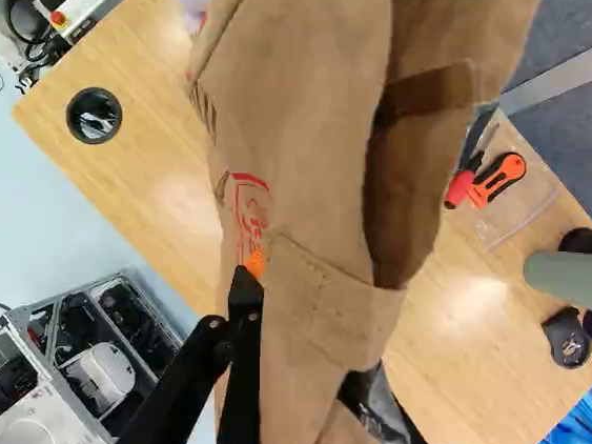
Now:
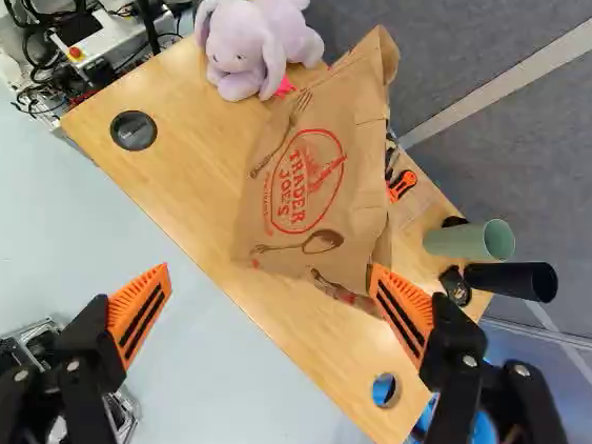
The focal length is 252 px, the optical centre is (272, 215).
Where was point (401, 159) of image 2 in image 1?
[500, 133]
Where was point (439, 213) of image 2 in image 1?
[557, 223]
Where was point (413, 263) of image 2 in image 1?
[503, 302]
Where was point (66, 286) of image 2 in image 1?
[105, 267]
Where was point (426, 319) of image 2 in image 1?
moved
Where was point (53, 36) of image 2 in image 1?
[35, 2]
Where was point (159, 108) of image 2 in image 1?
[123, 81]
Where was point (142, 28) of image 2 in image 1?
out of view
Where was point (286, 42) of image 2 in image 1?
out of view
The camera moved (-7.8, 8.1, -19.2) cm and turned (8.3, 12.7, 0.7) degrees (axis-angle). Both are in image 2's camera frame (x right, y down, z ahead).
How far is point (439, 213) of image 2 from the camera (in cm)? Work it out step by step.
Match in image 1: (557, 223)
Lens distortion: too large to triangulate
Estimated depth ≈ 70.7 cm
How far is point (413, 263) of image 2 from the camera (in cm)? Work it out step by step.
Match in image 1: (503, 302)
Lens distortion: small
Corrected for the turn = (503, 302) rotated by (-8.3, -12.7, -0.7) degrees = (427, 325)
Disparity in y = 325 − 263 = 62 px
Pixels from centre = 325 − 215 = 110 px
Depth = (focal length × move down − pixels from centre × move ahead) / disparity = (252 × 8.1 − 110 × (-19.2)) / 62 = (2041.2 − (-2112)) / 62 = 4153.2 / 62 = 67.0 cm
